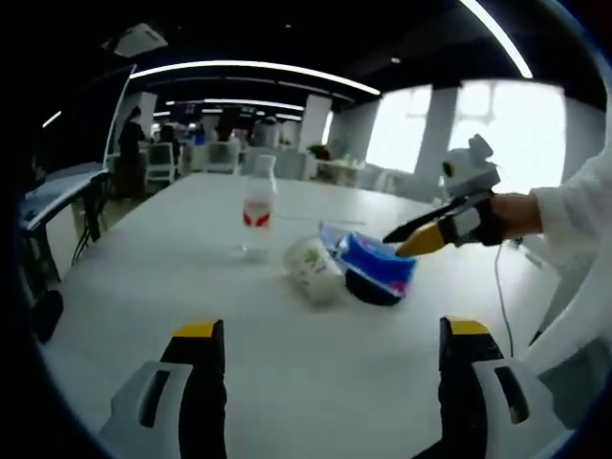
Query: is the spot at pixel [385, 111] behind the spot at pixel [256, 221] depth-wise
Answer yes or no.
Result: yes
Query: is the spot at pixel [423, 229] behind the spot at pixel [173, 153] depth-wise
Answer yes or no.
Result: no
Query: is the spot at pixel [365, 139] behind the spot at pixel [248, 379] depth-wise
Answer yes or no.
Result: yes
